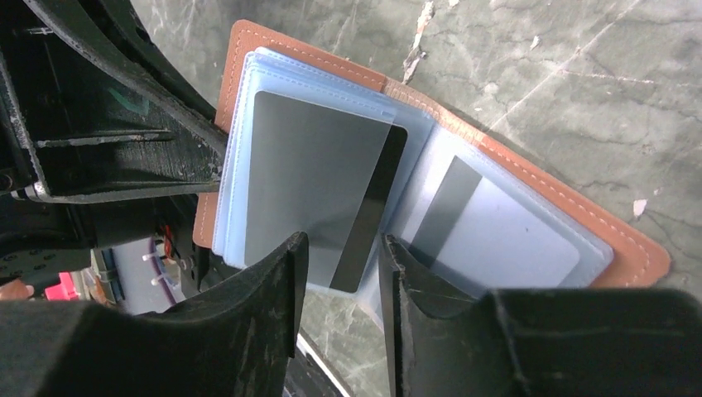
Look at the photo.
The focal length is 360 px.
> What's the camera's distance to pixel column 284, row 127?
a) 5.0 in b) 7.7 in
a
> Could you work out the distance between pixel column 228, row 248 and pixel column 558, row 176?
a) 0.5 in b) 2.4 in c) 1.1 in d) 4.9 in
d
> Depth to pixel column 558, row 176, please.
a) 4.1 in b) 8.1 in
a
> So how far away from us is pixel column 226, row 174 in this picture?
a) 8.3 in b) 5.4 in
b
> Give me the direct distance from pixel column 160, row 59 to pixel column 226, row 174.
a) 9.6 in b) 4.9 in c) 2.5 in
c
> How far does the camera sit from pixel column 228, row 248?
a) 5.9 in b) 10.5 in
a
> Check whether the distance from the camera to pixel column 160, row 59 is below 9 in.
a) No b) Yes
b
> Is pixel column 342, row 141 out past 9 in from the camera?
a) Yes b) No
b
